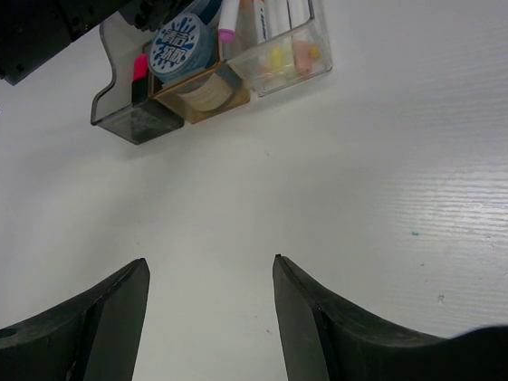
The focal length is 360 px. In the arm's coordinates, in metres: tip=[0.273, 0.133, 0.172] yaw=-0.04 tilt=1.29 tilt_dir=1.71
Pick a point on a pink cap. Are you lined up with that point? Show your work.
Pink cap: pixel (225, 35)
Spot straight below the gripper: (323, 305)
Offset right in the image ≈ -0.035 m
Offset up in the image ≈ 0.218 m
Image right, in the arm's axes = (cos(yaw), sin(yaw)) = (cos(-0.04), sin(-0.04)) = (0.999, -0.040)
Image up, in the arm's axes = (-sin(yaw), cos(yaw)) = (0.040, 0.999)
Move = offset right · image right + offset up · image up = -0.035 · (0.999, -0.040) + 0.218 · (0.040, 0.999) = (-0.026, 0.219) m
Goal = tip + move = (0.273, 0.133) + (-0.026, 0.219) = (0.247, 0.352) m
Distance to move = √((-0.026)² + 0.219²) = 0.221 m
Lined up (within 0.02 m)? 0.221 ≥ 0.02, so no
